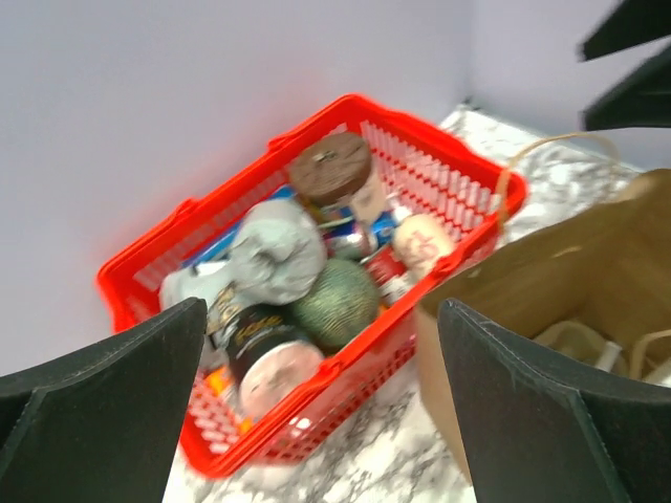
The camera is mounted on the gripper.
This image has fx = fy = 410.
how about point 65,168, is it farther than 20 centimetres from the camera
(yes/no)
Yes
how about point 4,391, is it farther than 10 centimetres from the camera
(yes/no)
No
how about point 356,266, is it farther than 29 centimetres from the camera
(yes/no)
Yes
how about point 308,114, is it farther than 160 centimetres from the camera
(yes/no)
No
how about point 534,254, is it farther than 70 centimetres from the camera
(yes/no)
No
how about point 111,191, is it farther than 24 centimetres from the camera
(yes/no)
Yes
